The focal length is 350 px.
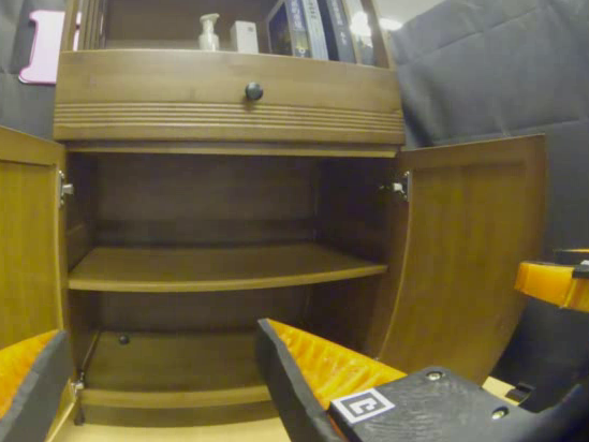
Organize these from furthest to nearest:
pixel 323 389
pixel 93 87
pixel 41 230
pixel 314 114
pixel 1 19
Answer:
1. pixel 1 19
2. pixel 314 114
3. pixel 93 87
4. pixel 41 230
5. pixel 323 389

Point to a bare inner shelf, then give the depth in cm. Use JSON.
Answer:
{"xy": [223, 266], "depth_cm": 60.2}

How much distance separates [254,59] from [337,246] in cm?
53.1

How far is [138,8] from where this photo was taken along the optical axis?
2.135ft

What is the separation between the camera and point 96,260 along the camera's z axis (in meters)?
0.545

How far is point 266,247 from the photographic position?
0.818 meters

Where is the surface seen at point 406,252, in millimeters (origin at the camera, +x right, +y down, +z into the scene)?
(205, 68, 595)

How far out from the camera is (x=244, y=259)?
67.4 centimetres

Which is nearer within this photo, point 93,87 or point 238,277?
point 93,87

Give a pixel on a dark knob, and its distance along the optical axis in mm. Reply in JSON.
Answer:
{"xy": [253, 91], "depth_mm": 464}

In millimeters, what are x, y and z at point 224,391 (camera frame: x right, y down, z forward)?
(-91, 361, 563)

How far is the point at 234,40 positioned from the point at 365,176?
465 mm

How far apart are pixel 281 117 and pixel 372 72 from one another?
0.208m

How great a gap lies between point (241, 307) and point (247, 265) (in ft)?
1.120

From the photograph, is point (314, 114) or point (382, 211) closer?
point (314, 114)

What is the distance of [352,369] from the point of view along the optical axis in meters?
0.121

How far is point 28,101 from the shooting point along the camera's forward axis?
0.768 metres

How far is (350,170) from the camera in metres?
0.788

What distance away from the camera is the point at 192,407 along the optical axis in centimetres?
53.1
